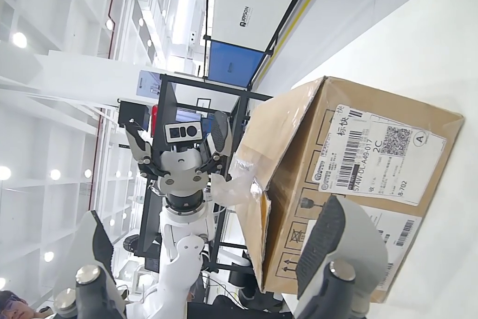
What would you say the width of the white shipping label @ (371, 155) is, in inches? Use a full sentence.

Measured across, the white shipping label @ (371, 155) comes to 3.2 inches.

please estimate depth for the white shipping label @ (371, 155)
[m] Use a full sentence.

Along the camera's viewing axis, the white shipping label @ (371, 155) is 0.227 meters out.

